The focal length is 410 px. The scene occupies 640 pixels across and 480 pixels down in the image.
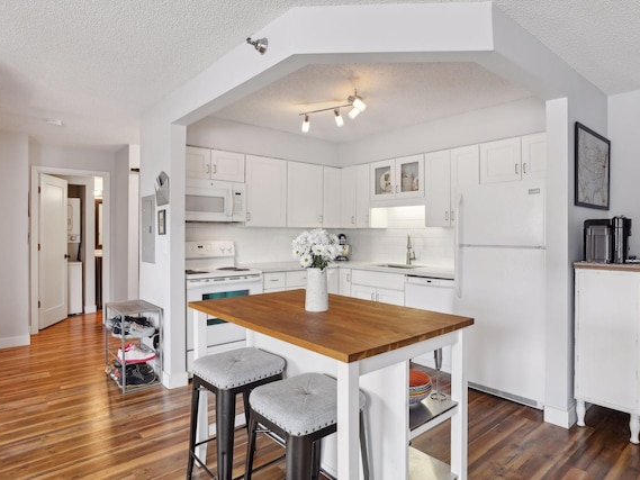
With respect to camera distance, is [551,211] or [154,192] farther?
[154,192]

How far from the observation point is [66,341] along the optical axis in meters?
4.75

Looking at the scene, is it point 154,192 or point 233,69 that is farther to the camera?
point 154,192

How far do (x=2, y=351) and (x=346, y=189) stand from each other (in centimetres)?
415

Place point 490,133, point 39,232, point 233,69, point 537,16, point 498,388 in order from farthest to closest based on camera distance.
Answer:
point 39,232
point 490,133
point 498,388
point 233,69
point 537,16

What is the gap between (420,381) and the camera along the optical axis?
6.24ft

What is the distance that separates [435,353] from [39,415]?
2.92 metres

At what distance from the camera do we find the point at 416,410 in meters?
1.81

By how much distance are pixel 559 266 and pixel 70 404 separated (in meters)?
3.56

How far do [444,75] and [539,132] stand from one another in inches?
41.1

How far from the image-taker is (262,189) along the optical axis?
4.42m

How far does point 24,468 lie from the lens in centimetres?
220

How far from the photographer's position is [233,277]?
3784 millimetres

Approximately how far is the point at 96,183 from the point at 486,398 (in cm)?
711

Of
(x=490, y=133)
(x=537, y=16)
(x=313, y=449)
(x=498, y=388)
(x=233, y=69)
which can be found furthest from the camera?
(x=490, y=133)

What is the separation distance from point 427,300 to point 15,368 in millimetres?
3828

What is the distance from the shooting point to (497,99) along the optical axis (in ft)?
11.4

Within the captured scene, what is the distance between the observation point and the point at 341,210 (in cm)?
514

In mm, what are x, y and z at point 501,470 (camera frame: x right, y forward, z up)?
(963, 2164, -1225)

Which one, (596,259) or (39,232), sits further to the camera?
(39,232)

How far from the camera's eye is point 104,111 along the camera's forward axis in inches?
149

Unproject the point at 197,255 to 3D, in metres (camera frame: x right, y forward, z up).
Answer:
(-1.25, 4.20, -0.16)

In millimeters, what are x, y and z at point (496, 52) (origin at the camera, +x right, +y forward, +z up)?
(882, 2034, 938)
